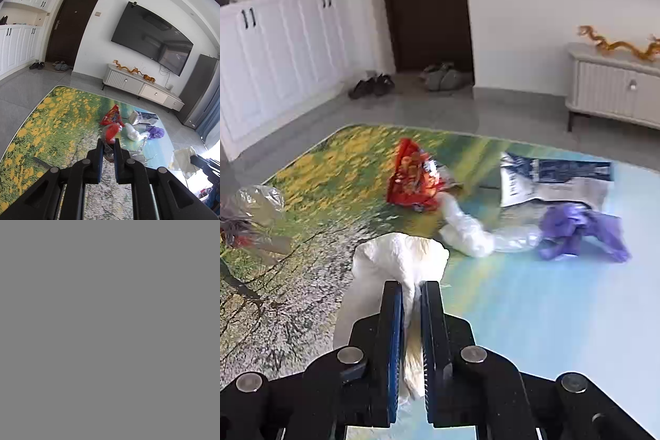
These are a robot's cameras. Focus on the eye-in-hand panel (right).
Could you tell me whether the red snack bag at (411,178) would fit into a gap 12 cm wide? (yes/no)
Yes.
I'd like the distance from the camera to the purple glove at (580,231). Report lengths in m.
Roughly 0.268 m.
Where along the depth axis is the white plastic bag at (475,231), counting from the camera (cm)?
Roughly 28.9 cm.
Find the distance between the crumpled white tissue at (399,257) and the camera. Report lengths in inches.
Roughly 5.2 in.
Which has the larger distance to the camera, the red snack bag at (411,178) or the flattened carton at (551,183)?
The red snack bag.
